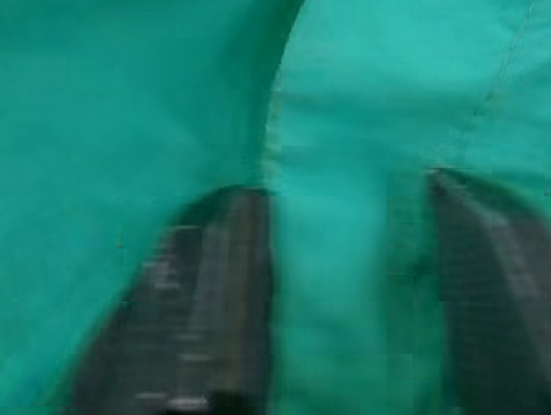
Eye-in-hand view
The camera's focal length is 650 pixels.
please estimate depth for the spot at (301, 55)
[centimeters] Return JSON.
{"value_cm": 9.7}
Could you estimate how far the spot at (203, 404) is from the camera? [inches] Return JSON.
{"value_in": 2.4}
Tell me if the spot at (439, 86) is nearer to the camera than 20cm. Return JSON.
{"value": true}
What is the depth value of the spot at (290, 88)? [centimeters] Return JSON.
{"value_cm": 9.7}
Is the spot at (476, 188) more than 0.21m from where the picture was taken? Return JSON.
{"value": false}
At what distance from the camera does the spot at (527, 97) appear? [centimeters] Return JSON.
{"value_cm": 10.1}
